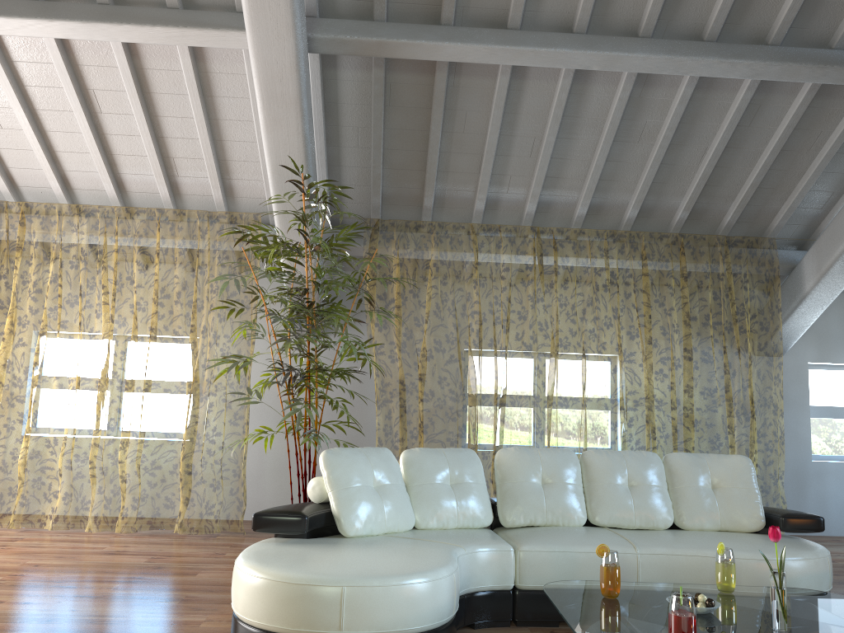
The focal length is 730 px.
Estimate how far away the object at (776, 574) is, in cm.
236.2
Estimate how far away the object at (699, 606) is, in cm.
254.5
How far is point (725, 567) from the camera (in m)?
2.82
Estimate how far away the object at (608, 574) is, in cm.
270.8
